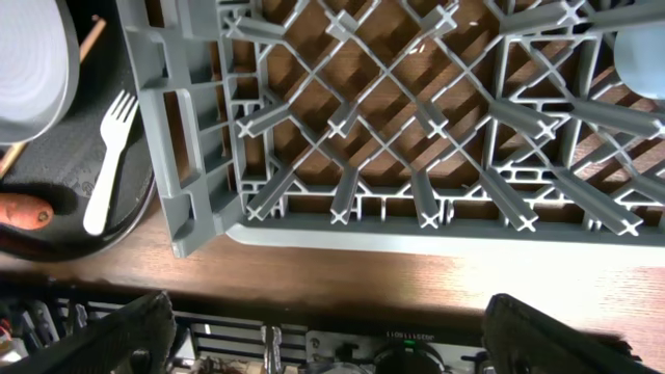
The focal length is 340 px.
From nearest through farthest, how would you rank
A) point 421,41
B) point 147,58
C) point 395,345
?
point 147,58 → point 421,41 → point 395,345

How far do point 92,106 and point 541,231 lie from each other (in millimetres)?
408

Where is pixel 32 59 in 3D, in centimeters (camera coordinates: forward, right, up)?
(29.9, -26.6, 11.4)

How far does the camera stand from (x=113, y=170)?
0.327 m

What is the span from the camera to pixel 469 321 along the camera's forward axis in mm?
335

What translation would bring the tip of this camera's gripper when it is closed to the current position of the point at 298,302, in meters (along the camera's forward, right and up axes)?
(0.265, -0.033, -0.089)

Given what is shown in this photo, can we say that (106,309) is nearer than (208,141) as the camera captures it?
No

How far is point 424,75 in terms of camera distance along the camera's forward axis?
25.8 centimetres

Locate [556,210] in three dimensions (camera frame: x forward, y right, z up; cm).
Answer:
(27.9, 18.9, -2.0)

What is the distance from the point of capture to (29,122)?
0.327 m

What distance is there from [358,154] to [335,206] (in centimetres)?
8.3

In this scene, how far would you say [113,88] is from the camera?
0.980 feet

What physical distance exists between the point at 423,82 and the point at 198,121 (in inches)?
6.75

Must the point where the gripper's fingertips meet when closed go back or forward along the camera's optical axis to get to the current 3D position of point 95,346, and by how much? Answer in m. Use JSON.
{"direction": "back", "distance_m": 0.030}

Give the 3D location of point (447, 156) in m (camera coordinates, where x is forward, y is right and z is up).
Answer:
(0.273, 0.095, 0.024)

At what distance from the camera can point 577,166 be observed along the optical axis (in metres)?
0.259

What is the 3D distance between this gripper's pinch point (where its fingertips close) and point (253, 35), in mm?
166

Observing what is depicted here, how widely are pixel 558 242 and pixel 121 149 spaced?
387mm

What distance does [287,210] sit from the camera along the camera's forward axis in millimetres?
316

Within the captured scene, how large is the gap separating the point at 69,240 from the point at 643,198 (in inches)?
21.47

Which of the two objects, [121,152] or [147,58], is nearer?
[147,58]

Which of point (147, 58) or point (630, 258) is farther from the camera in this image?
point (630, 258)

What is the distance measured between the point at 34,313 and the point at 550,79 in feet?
1.812

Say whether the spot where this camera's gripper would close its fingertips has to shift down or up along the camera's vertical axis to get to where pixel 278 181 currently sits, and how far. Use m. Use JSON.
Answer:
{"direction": "up", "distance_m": 0.039}

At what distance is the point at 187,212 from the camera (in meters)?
0.238

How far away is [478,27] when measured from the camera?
240mm

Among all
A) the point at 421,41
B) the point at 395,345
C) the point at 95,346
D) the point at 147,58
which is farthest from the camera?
the point at 395,345
